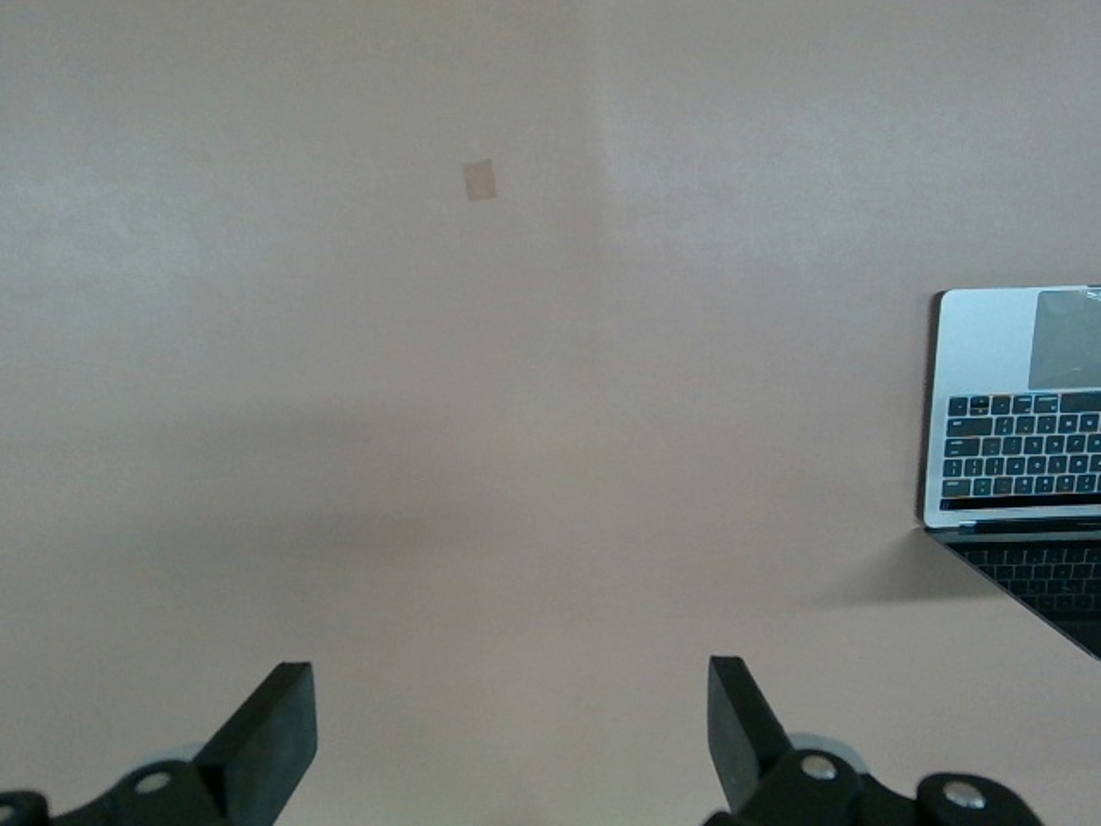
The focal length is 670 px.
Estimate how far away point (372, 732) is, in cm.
62.7
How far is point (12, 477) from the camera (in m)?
0.57
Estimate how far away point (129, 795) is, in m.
0.10
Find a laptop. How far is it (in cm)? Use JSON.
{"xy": [1010, 491], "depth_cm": 59.0}
